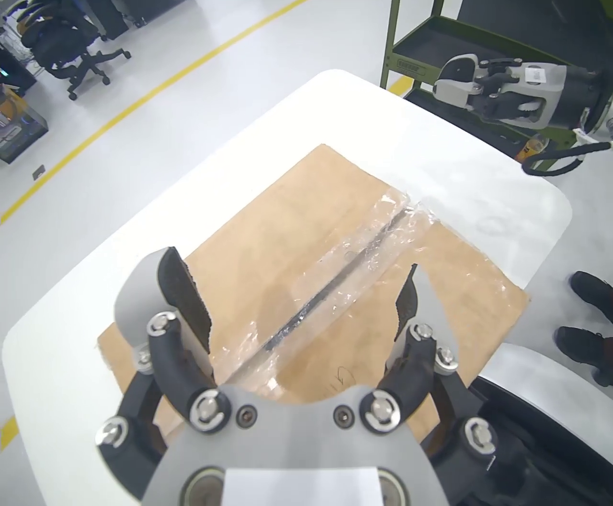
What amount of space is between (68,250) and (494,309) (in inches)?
72.79

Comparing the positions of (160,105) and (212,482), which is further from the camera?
(160,105)

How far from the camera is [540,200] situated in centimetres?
35.8

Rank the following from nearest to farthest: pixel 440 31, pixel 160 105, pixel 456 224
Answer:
pixel 456 224 < pixel 440 31 < pixel 160 105

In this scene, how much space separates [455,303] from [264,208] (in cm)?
19.0

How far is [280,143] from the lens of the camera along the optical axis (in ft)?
1.585

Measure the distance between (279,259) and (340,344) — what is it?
90 mm

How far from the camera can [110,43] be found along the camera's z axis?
87.54 inches

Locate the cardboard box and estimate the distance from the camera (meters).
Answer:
(287,225), 0.225 meters

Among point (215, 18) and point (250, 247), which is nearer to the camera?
point (250, 247)

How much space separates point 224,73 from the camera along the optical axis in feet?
5.462

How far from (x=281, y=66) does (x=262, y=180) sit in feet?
5.460

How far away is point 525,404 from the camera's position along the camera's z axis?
0.475m

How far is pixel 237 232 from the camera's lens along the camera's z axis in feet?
0.757

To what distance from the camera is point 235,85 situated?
1588 mm

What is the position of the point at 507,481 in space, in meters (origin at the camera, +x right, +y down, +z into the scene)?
(0.495, 0.533, 0.459)

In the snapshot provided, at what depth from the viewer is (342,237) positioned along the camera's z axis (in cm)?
21.0

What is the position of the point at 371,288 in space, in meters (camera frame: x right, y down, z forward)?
(0.061, 0.027, 0.190)
